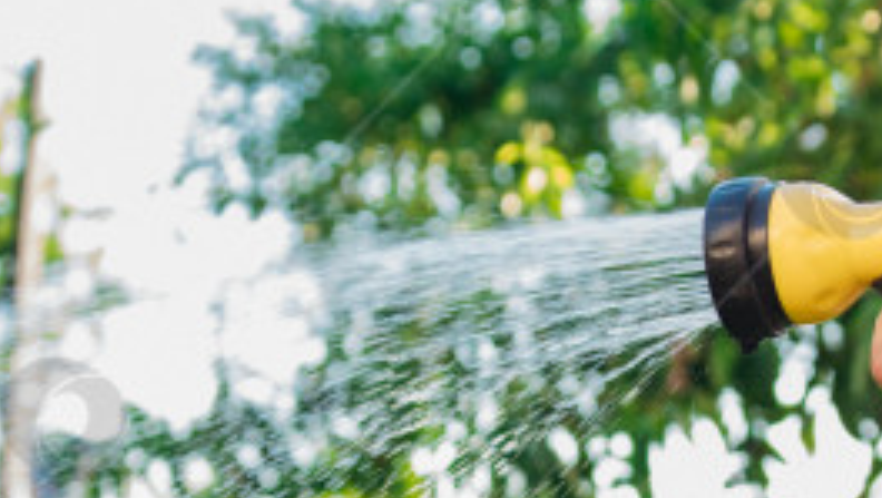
Before I go further, how long is the black nozzle collar? Tell me briefly.
My estimate is 0.056 m.
